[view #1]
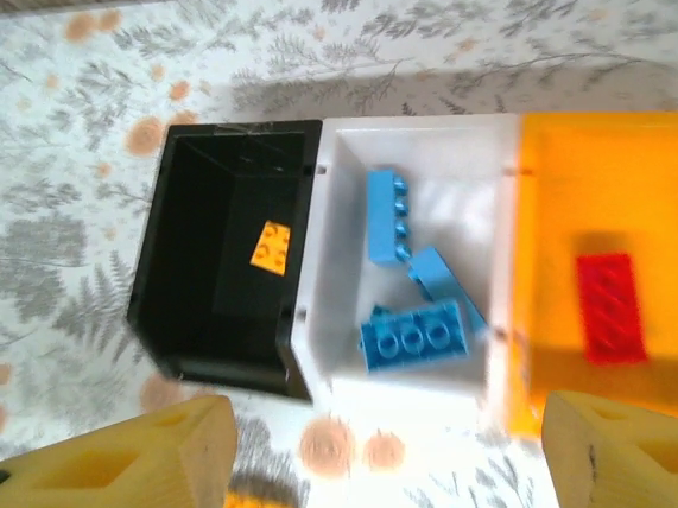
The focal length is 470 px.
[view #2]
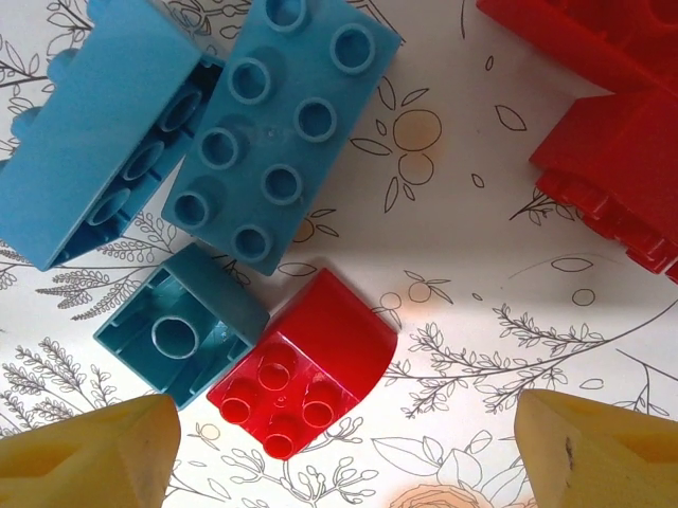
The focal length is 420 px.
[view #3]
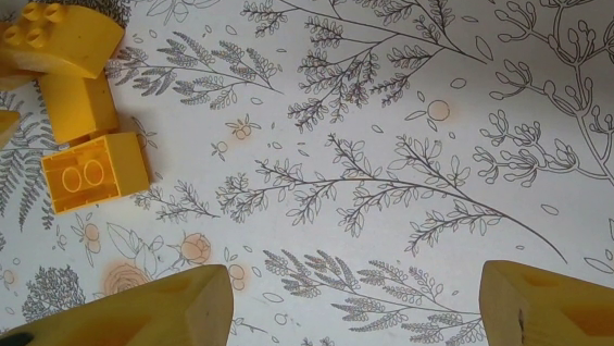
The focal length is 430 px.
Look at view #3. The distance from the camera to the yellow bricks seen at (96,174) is 8 in.
